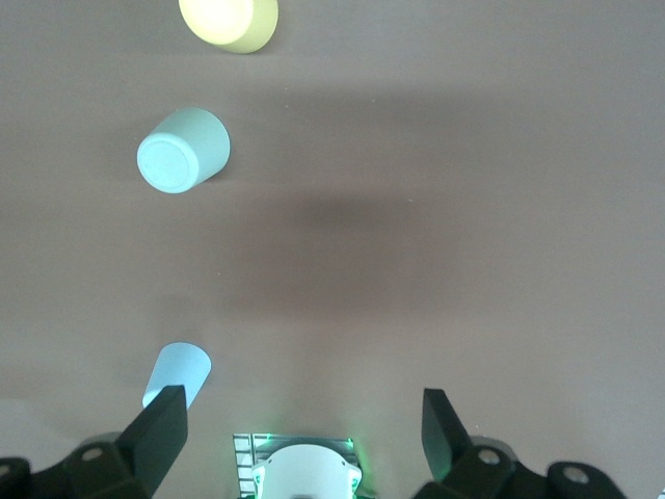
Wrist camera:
Distance of the spot at (227, 470) from the lens? Measure in inches. Use a full sentence.
The distance between the camera and the spot at (227, 470) comes out to 27.6 in.
What's the distance to the spot at (269, 143) from the camera position? Measure in inches. Use a full sentence.
Looking through the camera, the spot at (269, 143) is about 17.2 in away.
The spot at (623, 201) or the spot at (483, 16): which one is farther away from the camera? Use a full sentence.
Between the spot at (623, 201) and the spot at (483, 16), the one lying at greater depth is the spot at (623, 201).
Need the farther of the spot at (470, 237) and the spot at (22, 355) from the camera. Use a full sentence.
Between the spot at (470, 237) and the spot at (22, 355), the one lying at greater depth is the spot at (22, 355).
